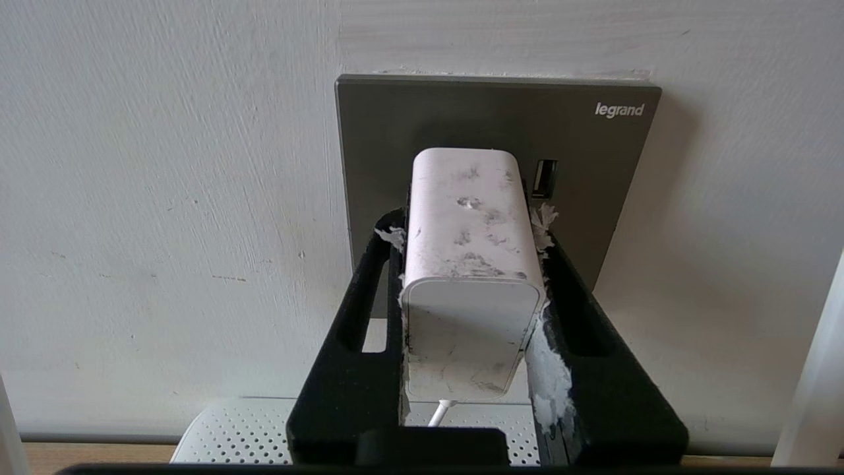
How much jaw opening does the small white cube-shaped adapter require in centimetres? Tell me briefly.
Best guess: 2.8 cm.
The dark grey wall socket vs the small white cube-shaped adapter, which is nearer the lens? Tell me briefly.
Looks like the small white cube-shaped adapter.
Let me know the length of the small white cube-shaped adapter. In centimetres, please. Tell me briefly.
My estimate is 6.5 cm.
